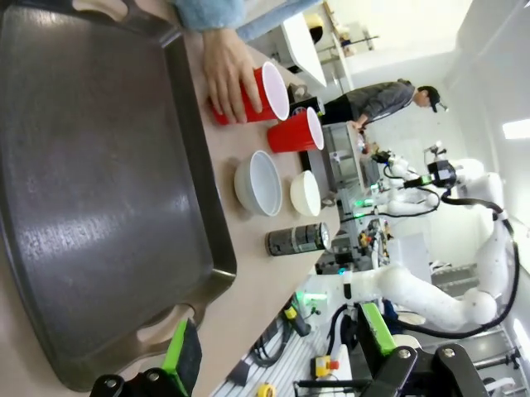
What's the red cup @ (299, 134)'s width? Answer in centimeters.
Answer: 7.2 centimeters
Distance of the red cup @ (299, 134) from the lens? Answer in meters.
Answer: 0.577 meters
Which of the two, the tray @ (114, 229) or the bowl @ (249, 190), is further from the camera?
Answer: the bowl
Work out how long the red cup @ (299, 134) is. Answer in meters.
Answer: 0.115 meters
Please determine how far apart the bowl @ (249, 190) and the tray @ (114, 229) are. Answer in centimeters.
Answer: 22.2 centimeters
